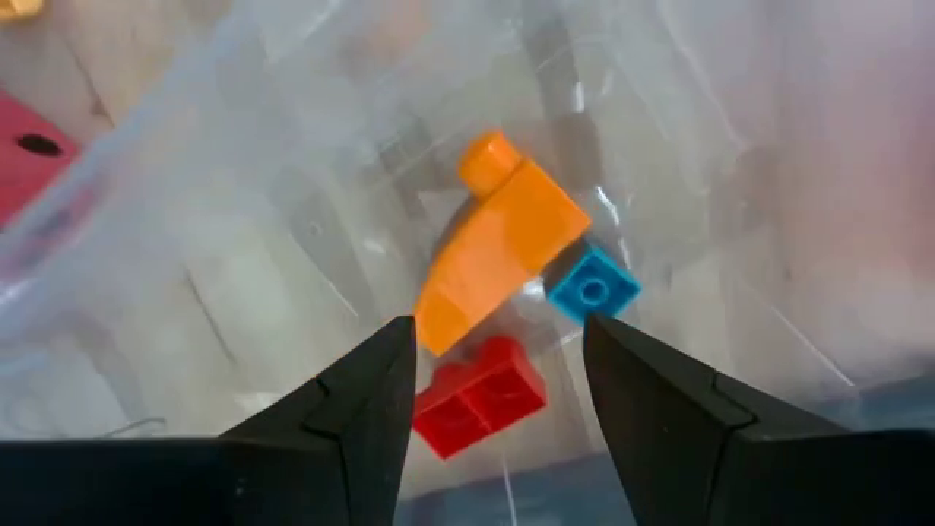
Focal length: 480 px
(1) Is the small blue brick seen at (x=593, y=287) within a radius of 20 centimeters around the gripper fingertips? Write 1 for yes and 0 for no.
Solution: 1
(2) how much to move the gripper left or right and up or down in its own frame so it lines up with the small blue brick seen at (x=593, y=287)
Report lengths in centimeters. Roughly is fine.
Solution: right by 5, down by 3
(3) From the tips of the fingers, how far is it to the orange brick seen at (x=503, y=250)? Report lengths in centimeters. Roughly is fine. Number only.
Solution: 10
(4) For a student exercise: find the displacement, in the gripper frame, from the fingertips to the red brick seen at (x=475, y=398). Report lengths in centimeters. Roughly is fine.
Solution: left by 1, down by 9, forward by 10
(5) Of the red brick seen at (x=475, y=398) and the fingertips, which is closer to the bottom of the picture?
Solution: the red brick seen at (x=475, y=398)
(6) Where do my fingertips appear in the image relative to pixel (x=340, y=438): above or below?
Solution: above
